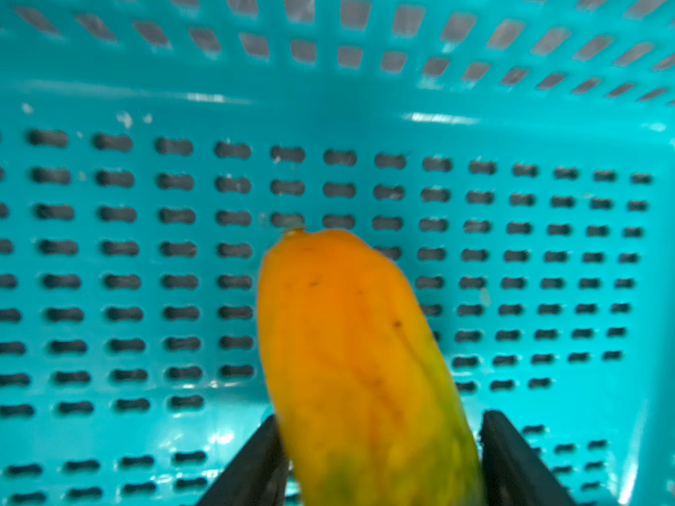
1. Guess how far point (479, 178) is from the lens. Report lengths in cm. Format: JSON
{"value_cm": 10.0}
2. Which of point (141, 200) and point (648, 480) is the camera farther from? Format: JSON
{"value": "point (648, 480)"}
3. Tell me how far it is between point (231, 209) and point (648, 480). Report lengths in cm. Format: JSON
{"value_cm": 18.8}
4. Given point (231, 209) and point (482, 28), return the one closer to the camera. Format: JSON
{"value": "point (482, 28)"}
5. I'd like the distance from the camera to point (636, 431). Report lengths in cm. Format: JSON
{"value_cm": 11.9}
